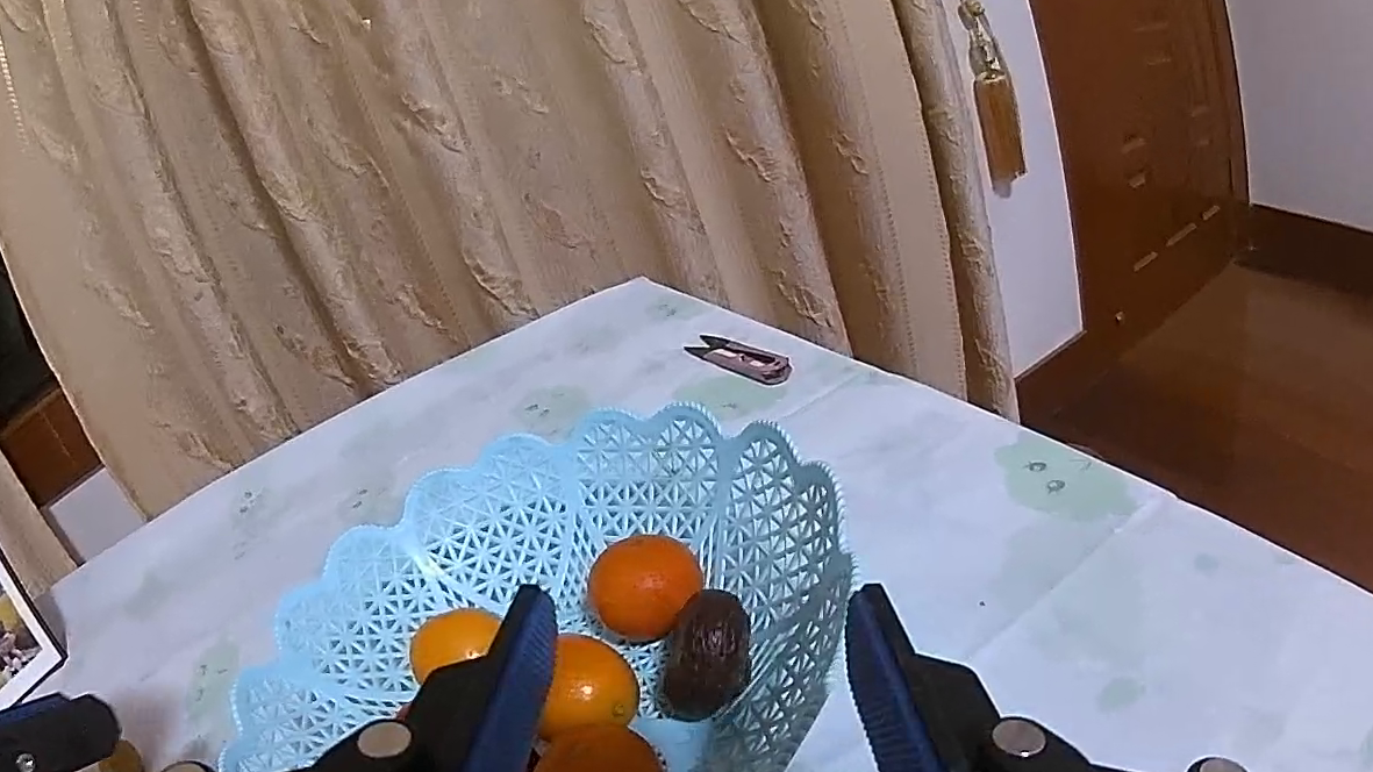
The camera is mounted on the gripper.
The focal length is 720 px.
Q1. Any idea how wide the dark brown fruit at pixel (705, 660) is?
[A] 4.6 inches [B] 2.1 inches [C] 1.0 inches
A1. C

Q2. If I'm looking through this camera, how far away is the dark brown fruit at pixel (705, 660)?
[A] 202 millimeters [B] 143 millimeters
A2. A

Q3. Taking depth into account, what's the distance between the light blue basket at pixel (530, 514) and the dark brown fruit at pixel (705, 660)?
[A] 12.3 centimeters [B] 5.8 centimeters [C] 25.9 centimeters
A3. A

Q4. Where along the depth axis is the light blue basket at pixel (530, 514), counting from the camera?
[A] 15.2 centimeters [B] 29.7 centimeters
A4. B

